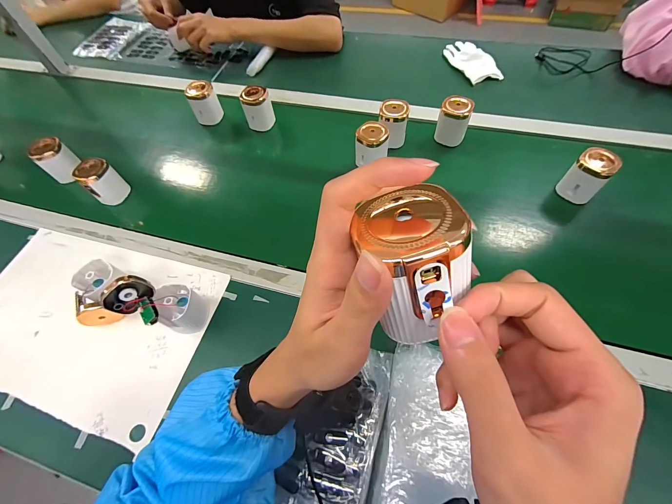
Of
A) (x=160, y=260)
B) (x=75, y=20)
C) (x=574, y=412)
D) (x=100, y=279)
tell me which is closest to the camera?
(x=574, y=412)

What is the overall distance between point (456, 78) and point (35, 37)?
3.475 feet

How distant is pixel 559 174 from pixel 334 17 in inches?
24.93

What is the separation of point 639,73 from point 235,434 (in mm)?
1015

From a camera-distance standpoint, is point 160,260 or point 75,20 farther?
point 75,20

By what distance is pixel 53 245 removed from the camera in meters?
0.556

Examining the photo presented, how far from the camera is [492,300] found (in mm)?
146

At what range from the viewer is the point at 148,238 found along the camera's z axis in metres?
0.559

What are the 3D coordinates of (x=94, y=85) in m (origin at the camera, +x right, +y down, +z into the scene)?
(-0.736, -0.508, 0.946)

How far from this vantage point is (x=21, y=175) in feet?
2.454

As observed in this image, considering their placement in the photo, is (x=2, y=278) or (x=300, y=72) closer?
(x=2, y=278)

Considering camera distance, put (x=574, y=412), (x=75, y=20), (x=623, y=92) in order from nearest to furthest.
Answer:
(x=574, y=412), (x=623, y=92), (x=75, y=20)

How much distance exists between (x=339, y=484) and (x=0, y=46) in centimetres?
162.9

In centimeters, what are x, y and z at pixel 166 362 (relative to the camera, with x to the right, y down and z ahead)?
(-24.5, 16.0, 44.9)

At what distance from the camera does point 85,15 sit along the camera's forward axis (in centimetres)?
101.4

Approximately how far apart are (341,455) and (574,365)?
313 millimetres

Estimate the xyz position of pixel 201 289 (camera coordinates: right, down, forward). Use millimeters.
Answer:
(-216, 61, 500)

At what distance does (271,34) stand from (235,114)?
0.845 feet

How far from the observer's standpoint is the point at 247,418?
230 mm

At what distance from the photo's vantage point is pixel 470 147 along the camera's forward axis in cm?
62.1

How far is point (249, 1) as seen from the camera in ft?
2.941

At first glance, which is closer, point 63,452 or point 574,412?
point 574,412

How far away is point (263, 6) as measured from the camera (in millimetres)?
908
